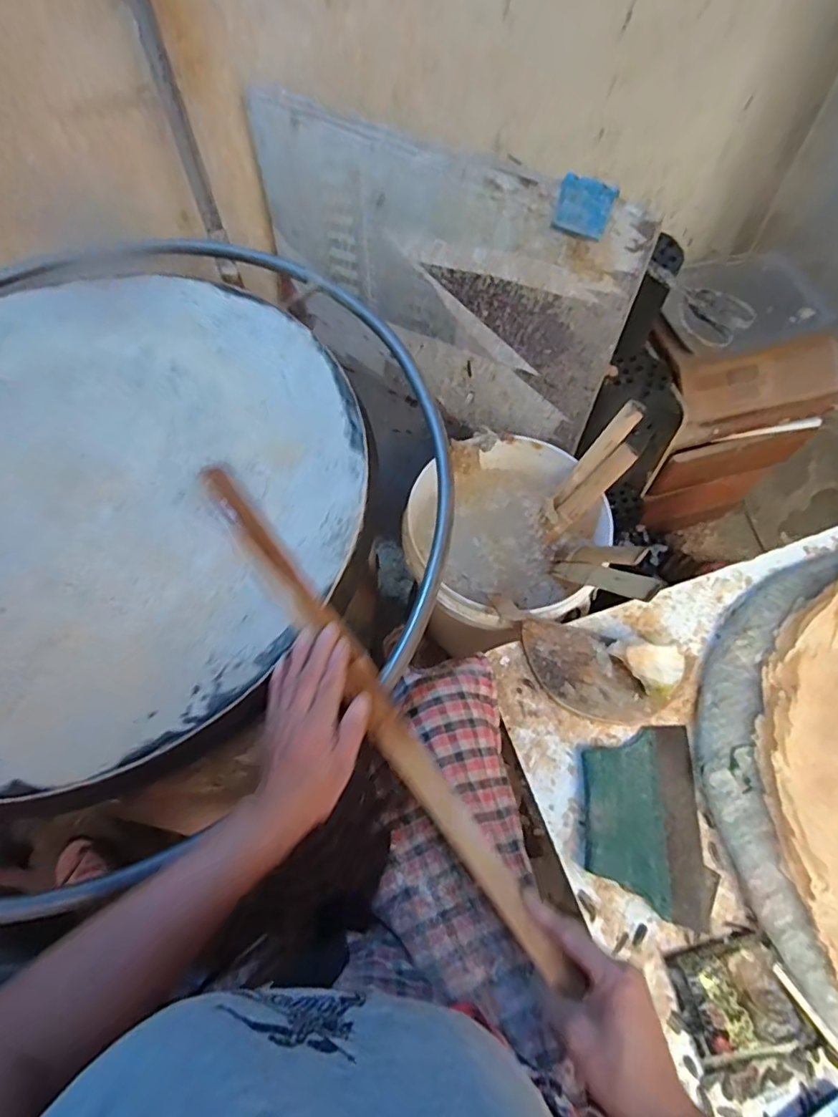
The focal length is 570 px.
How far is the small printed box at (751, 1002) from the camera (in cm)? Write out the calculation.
Edges: (720, 938), (760, 1059)
Actual span ≈ 11.9 cm
Apparent span = sqrt((760 - 720)^2 + (1059 - 938)^2) = 127 px
Distance = focal length * actual span / apparent span = 570 * 11.9 / 127 = 53.4 cm
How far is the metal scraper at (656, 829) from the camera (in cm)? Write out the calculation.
Edges: (651, 726), (696, 933)
Actual span ≈ 22.6 cm
Apparent span = sqrt((696 - 651)^2 + (933 - 726)^2) = 212 px
Distance = focal length * actual span / apparent span = 570 * 22.6 / 212 = 60.8 cm
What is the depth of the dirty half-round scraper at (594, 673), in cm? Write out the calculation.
Edges: (531, 619), (622, 726)
Actual span ≈ 16.7 cm
Apparent span = sqrt((622 - 531)^2 + (726 - 619)^2) = 140 px
Distance = focal length * actual span / apparent span = 570 * 16.7 / 140 = 68.0 cm
